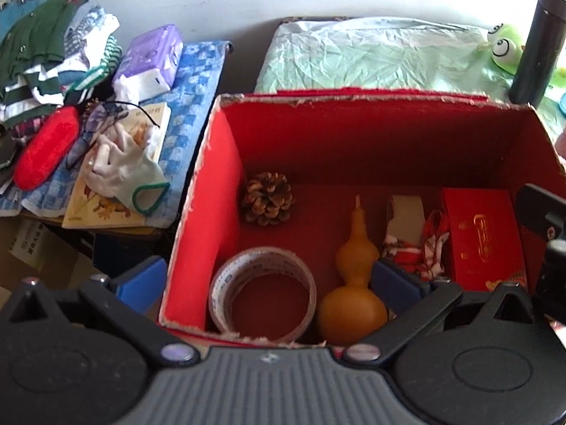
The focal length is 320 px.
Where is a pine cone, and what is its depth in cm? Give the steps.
Pixel: (268, 198)
Opposite edges: (267, 172), (267, 224)
Size in pixels = 224 - 172 = 52 px
Real size ≈ 5.3 cm
Distance = focal length * real size / size in pixels = 320 * 5.3 / 52 = 32.6 cm
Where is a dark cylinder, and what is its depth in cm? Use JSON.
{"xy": [530, 67], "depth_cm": 32.6}
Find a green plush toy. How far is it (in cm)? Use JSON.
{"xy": [507, 43], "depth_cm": 38.0}
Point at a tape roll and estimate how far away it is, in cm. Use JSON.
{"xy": [252, 263], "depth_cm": 26.9}
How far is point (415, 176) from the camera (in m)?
0.318
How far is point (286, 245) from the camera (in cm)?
31.2
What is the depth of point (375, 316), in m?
0.220
